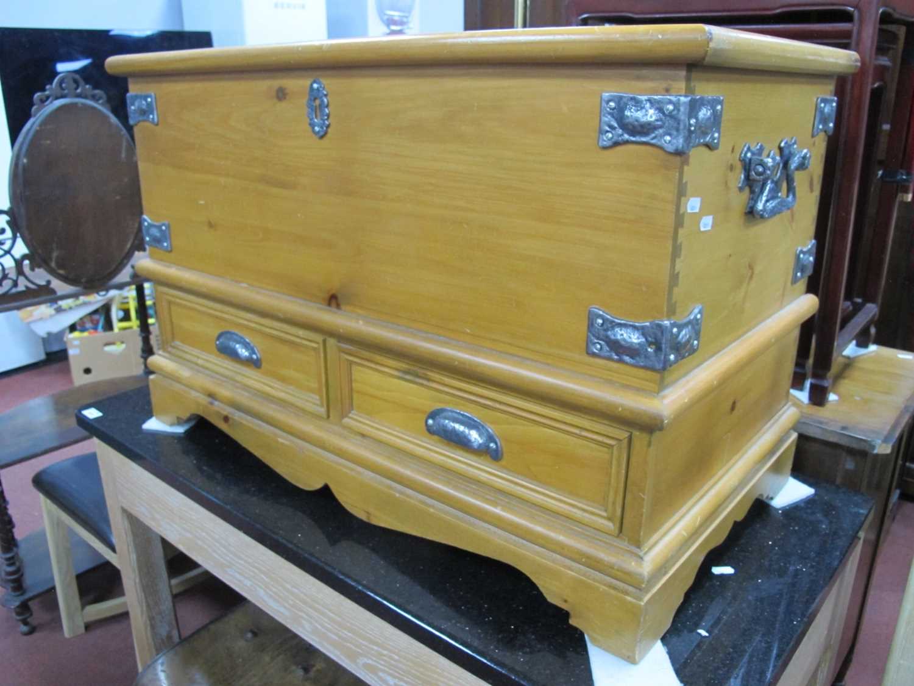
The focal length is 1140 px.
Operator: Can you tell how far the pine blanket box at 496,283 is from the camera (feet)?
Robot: That's 4.1 ft.
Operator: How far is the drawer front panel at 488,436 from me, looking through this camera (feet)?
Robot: 4.3 ft or so.
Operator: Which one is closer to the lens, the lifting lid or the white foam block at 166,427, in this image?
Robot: The lifting lid, by the look of it.
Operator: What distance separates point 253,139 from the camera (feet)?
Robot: It's roughly 4.8 ft from the lens.
